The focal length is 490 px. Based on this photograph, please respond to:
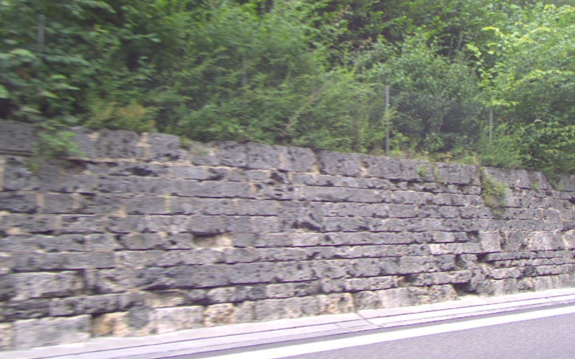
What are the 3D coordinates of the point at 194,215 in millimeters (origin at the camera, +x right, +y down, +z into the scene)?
(-1127, 432, 6044)

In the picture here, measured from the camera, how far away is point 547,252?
9.23 metres

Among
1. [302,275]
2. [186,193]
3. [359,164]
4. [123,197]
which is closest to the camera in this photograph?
[123,197]

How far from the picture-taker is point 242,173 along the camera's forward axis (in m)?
6.50

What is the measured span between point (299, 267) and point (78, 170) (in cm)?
292

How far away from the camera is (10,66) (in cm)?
571

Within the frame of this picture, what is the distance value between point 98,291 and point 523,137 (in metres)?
8.35

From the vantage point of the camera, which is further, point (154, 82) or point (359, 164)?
point (359, 164)

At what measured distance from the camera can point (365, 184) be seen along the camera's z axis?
7491 mm

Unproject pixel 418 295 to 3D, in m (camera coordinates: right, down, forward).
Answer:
(2.01, 1.71, 7.36)

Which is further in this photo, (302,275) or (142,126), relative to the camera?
(302,275)

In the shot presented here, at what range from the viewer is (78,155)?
5.55 meters

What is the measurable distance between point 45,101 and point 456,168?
6448 mm

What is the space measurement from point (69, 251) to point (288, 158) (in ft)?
9.99

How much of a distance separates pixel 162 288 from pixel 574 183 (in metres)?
9.06

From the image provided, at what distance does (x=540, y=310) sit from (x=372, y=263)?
8.68 feet

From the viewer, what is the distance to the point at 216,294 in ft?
19.4

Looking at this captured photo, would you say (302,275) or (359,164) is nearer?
(302,275)

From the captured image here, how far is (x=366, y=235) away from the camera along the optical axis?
7.20 meters

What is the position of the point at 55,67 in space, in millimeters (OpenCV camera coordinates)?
(-2675, -1246, 5886)

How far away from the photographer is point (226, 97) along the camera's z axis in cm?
681

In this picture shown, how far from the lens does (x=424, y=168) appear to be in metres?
8.20

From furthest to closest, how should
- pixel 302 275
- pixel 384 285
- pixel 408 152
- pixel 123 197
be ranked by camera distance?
pixel 408 152, pixel 384 285, pixel 302 275, pixel 123 197
